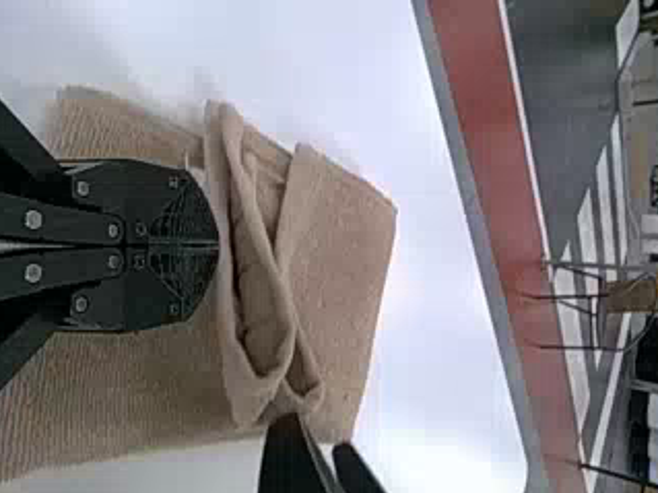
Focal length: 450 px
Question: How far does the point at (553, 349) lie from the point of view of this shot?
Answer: 3.75 m.

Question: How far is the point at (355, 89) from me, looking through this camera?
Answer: 0.37 m from the camera.

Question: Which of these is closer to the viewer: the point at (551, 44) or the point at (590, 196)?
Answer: The point at (551, 44) is closest.

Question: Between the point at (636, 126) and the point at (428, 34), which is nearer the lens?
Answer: That would be the point at (428, 34).

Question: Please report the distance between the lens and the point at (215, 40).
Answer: Depth: 0.27 m.

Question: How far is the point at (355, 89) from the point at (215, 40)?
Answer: Close to 0.13 m.

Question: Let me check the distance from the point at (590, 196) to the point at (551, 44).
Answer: Looks like 1.91 m.

